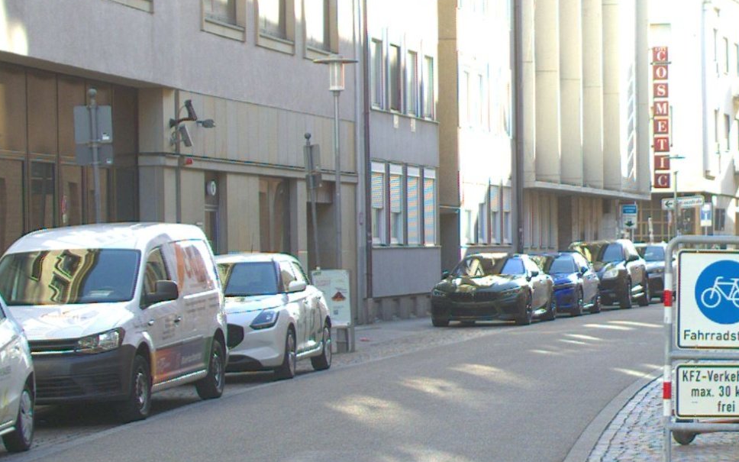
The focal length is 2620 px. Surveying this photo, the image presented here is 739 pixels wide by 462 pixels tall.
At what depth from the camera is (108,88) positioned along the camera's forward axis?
36.5 m

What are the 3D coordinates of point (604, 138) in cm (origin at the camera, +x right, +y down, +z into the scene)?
(665, -259, 7387)

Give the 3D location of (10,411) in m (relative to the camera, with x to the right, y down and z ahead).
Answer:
(-2.63, 1.31, 19.33)

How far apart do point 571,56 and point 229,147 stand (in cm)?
3077

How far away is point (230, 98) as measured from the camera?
41.0m

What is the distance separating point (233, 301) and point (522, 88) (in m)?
38.4

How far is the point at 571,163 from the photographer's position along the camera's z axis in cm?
7039

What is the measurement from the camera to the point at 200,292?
2532 centimetres

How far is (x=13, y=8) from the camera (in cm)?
3135

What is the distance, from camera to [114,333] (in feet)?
76.7

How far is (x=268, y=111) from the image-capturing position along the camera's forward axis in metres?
43.0

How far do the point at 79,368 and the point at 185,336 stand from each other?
172 centimetres

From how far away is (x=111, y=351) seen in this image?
23.4 m

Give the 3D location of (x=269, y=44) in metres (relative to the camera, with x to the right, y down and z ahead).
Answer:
(-1.64, -3.03, 43.19)

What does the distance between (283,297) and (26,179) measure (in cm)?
467

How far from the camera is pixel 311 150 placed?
1788 inches

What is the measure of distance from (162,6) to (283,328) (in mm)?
8827

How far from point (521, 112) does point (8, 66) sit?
3393cm
